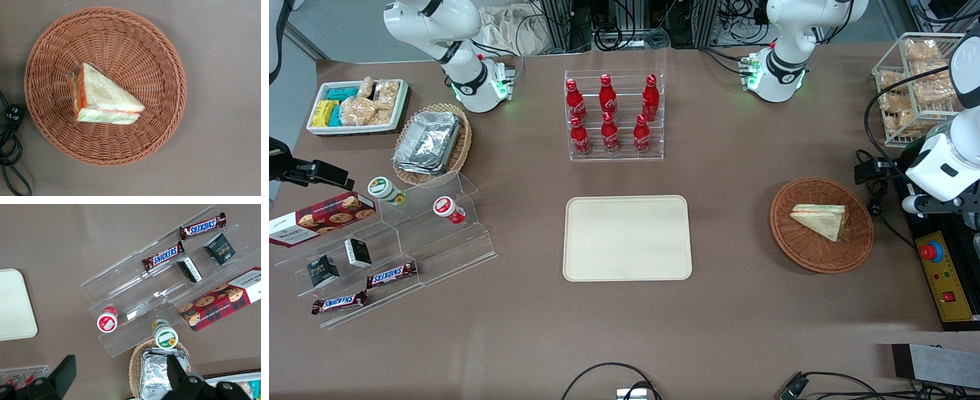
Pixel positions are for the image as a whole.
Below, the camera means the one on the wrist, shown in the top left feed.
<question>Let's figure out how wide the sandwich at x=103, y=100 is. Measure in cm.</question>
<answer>12.4 centimetres</answer>
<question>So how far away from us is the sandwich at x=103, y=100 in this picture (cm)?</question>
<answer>43.6 centimetres</answer>
